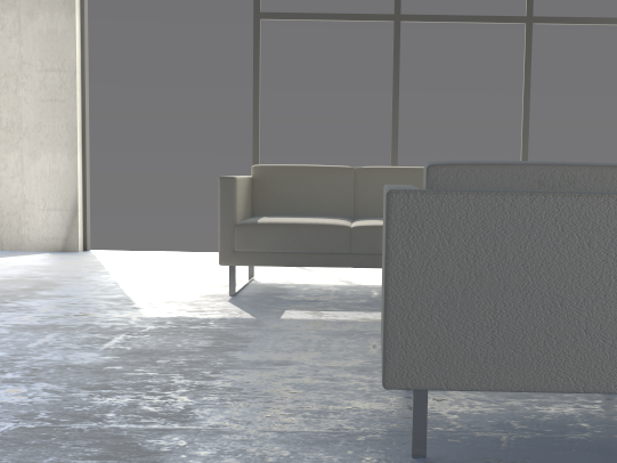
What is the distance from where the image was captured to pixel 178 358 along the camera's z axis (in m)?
3.38

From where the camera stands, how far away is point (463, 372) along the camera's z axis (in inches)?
86.0

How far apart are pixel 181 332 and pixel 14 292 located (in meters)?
1.53

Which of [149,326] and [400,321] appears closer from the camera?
[400,321]

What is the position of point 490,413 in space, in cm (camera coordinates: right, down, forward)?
(48, 48, 264)

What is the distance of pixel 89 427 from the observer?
2477mm

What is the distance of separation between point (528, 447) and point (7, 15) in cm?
614

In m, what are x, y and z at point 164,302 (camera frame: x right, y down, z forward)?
(-0.67, 0.34, 4.77)

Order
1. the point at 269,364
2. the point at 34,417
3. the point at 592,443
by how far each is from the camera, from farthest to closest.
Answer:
the point at 269,364
the point at 34,417
the point at 592,443

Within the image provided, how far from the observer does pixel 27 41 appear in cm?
745

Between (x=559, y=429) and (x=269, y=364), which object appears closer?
(x=559, y=429)

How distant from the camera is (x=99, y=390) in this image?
9.46 feet

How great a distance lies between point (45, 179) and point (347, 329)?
410 centimetres

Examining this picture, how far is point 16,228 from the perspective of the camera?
7540mm

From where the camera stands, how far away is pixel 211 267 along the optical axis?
650cm

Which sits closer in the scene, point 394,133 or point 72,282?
point 72,282

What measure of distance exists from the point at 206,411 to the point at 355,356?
2.97 ft

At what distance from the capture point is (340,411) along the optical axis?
265cm

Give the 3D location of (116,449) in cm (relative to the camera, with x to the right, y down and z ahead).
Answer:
(-43, 49, 228)

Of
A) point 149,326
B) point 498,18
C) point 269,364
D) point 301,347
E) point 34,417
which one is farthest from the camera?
point 498,18

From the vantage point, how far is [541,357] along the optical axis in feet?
7.12

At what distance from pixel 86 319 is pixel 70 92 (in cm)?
360

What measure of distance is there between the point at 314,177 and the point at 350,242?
71 centimetres
